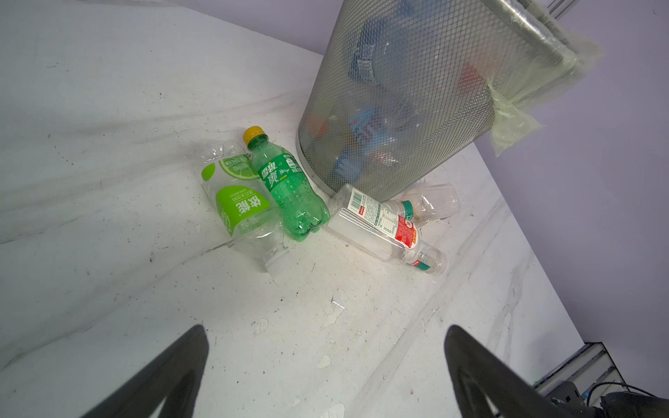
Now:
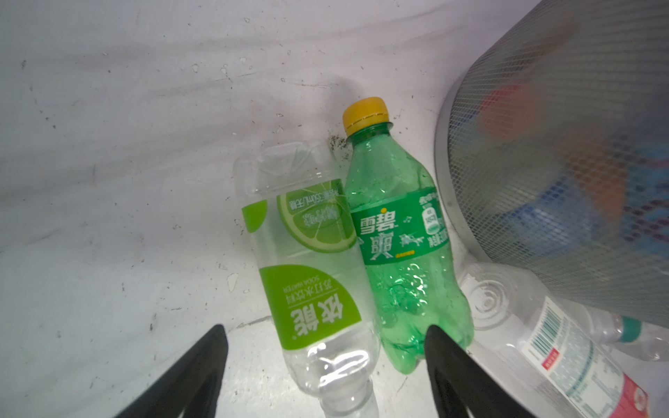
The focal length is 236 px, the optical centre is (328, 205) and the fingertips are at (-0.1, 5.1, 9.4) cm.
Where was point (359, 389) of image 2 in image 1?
[279, 242]
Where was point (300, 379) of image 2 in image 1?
[247, 235]
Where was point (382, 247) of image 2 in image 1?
[273, 178]
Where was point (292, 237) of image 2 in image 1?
[229, 175]
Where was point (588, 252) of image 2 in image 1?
[369, 176]
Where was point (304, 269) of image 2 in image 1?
[238, 187]
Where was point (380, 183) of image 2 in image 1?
[265, 154]
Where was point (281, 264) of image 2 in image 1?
[226, 186]
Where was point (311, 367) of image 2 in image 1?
[251, 228]
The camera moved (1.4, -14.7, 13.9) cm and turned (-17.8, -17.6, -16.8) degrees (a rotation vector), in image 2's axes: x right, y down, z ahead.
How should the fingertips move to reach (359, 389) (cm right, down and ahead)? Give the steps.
Same point in image 1: (279, 242)
Lens distortion: small
Corrected for the turn = (279, 242) rotated by (17.8, 17.6, 16.8) degrees = (354, 164)
Shift in y = 164 − 389 = -225 px
Pixels from centre = 164 − 205 = -41 px
Depth = (focal length × move down − pixels from centre × move ahead) / shift = (236 × (-14.7) − (-41) × 13.9) / (-225) = (-3469.2 − (-569.9)) / (-225) = -2899.3 / (-225) = 12.9 cm
Right of the camera ≈ 1.7 cm
Down from the camera ≈ 9.5 cm
Offset = (right, down, depth) − fingertips = (1.7, 9.5, 12.9) − (-0.1, 5.1, 9.4) = (1.8, 4.4, 3.5) cm
Is that point where the fingertips would close? no
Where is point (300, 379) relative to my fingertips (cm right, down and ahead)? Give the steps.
Same point in image 1: (247, 235)
Lens distortion: small
Corrected for the turn = (247, 235) rotated by (17.8, 17.6, 16.8) degrees = (327, 148)
Shift in y = 148 − 379 = -231 px
Pixels from centre = 148 − 205 = -57 px
Depth = (focal length × move down − pixels from centre × move ahead) / shift = (236 × (-14.7) − (-57) × 13.9) / (-231) = (-3469.2 − (-792.3)) / (-231) = -2676.9 / (-231) = 11.6 cm
Right of the camera ≈ -1.3 cm
Down from the camera ≈ 8.0 cm
Offset = (right, down, depth) − fingertips = (-1.3, 8.0, 11.6) − (-0.1, 5.1, 9.4) = (-1.2, 2.9, 2.2) cm
Is that point where the fingertips would close? no
